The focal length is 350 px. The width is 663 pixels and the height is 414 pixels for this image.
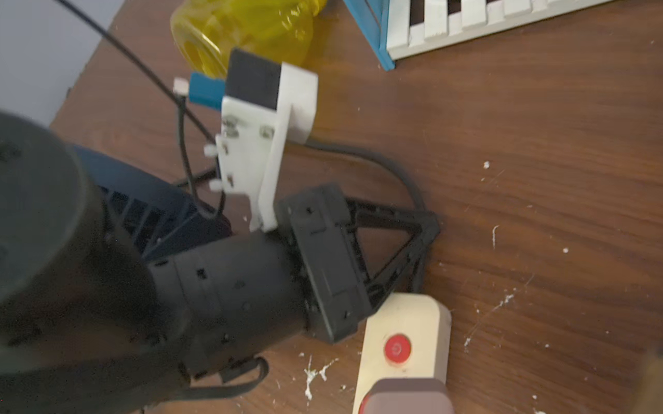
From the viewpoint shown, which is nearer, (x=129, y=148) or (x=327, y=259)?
(x=327, y=259)

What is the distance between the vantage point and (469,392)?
185 mm

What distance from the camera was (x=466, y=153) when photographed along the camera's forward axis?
24.5 centimetres

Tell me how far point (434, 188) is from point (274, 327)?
0.474 ft

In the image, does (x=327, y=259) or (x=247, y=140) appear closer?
(x=327, y=259)

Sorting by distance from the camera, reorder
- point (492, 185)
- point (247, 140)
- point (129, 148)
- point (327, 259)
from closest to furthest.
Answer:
1. point (327, 259)
2. point (247, 140)
3. point (492, 185)
4. point (129, 148)

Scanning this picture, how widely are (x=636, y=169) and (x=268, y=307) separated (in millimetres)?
220

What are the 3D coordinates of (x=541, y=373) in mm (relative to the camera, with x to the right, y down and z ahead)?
(117, 87, 169)

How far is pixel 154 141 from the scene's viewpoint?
0.479 m

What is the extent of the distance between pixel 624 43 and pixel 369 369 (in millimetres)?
259

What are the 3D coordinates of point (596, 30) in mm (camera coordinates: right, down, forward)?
(186, -115, 228)

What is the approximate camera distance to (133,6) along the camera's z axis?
26.60 inches

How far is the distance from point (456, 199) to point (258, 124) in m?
0.135

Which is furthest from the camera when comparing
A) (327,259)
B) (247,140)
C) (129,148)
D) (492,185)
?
(129,148)

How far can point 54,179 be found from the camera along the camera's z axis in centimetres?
10.9

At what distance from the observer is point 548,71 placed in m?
0.236

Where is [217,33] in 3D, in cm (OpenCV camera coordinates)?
(-9.1, -13.4, 33.8)

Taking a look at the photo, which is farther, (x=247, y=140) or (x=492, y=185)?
(x=492, y=185)

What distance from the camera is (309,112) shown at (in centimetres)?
19.9

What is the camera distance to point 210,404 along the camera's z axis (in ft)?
0.934

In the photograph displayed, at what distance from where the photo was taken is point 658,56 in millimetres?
198

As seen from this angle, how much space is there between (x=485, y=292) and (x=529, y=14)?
0.195 m

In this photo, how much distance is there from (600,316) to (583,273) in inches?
0.94
